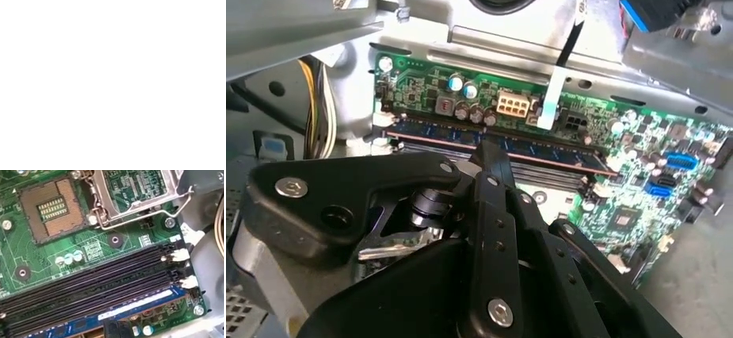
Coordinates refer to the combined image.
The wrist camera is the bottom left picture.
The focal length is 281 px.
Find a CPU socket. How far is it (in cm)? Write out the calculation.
Location: (53, 209)
Edge pixels: (43, 184), (62, 235)
Apparent span = sqrt((62 - 43)**2 + (235 - 184)**2) = 54 px
Physical span ~ 4.0 cm
Distance from the camera = focal length * physical span / apparent span = 281 * 4.0 / 54 = 20.8 cm
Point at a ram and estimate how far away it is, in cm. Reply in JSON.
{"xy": [97, 320], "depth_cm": 19.5}
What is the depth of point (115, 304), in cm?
20.9
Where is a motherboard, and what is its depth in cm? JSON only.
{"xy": [13, 257], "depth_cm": 21.2}
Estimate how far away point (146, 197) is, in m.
0.21
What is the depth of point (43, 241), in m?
0.21
